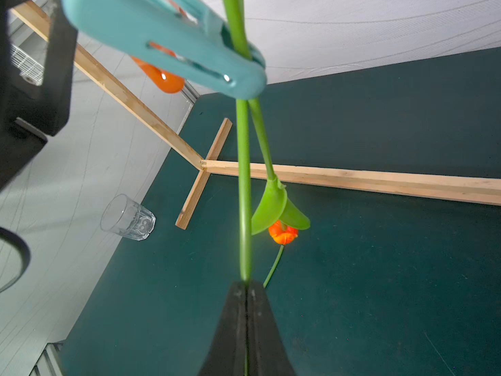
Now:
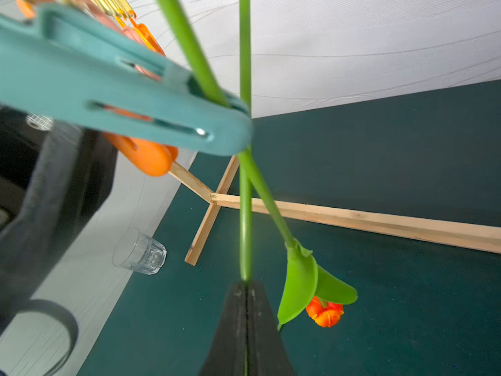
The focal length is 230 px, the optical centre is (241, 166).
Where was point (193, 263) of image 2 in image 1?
[183, 226]
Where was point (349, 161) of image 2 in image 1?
[336, 126]
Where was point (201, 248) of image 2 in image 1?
[191, 213]
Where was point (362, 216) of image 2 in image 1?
[350, 173]
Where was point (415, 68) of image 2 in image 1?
[402, 38]
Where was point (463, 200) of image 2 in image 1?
[438, 159]
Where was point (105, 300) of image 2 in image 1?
[93, 266]
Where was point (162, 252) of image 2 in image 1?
[151, 219]
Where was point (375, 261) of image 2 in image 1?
[358, 215]
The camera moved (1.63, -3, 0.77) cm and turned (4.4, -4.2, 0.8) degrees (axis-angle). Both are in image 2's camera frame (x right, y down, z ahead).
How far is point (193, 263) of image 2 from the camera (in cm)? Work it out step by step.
Same point in image 1: (183, 226)
Lens distortion: small, but non-square pixels can throw off triangulation
Estimated depth ~ 49.0 cm
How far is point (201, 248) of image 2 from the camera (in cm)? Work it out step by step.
Same point in image 1: (191, 213)
Lens distortion: small, but non-square pixels can throw off triangulation
Estimated depth ~ 50.2 cm
